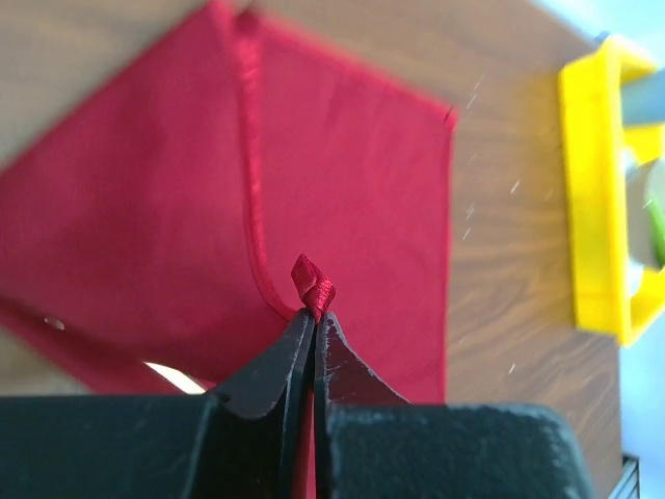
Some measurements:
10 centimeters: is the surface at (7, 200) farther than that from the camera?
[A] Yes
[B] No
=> A
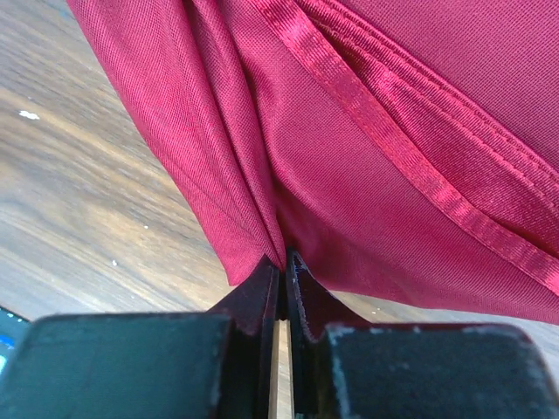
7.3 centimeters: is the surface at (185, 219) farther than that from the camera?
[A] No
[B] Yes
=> B
